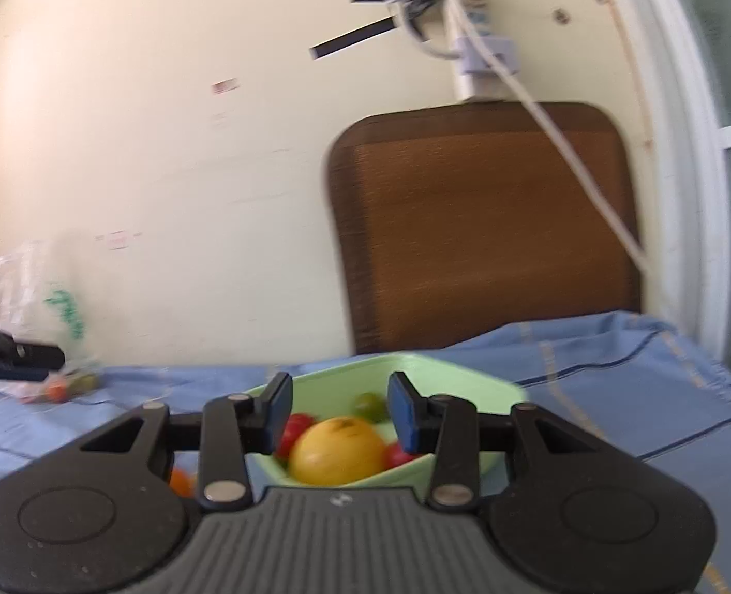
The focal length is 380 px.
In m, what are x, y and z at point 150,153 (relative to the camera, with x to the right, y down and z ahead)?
(-0.292, -0.198, 0.446)

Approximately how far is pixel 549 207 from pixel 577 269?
8.4 cm

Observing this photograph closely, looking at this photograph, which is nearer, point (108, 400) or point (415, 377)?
point (415, 377)

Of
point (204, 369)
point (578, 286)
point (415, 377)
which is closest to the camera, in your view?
point (415, 377)

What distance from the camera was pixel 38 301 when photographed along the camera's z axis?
442 mm

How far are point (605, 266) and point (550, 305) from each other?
0.303 ft

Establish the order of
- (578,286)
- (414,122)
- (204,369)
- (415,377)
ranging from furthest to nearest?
(204,369) → (578,286) → (414,122) → (415,377)

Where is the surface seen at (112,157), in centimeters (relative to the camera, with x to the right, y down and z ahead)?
(-36.8, -20.5, 45.0)

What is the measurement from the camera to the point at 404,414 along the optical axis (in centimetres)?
10.6

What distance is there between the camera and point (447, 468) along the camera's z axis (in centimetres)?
6.6

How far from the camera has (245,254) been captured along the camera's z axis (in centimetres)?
46.3

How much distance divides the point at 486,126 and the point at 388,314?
242 mm

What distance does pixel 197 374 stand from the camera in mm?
469

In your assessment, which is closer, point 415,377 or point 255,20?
point 415,377

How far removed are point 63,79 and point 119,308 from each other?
1.383 feet

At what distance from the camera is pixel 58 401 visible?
0.409 m

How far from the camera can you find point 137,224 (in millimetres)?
466

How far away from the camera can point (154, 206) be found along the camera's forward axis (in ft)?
1.508

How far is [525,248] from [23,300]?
2.394 ft

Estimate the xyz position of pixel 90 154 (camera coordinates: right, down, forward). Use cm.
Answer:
(-41.7, -21.8, 45.1)

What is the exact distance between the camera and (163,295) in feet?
1.586

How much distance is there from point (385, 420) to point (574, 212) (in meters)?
0.318

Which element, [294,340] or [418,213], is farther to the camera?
[294,340]
